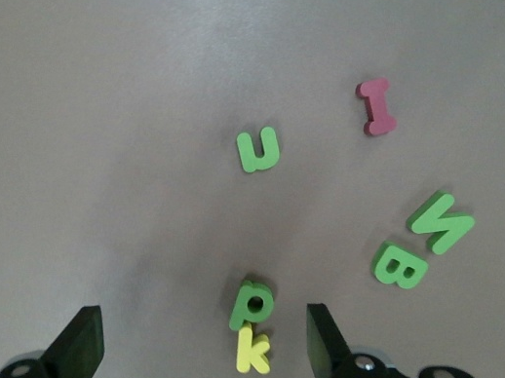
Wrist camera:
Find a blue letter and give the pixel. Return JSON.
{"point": null}

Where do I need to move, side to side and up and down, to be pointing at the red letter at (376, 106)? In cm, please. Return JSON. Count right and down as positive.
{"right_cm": 9.7, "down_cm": -9.3}

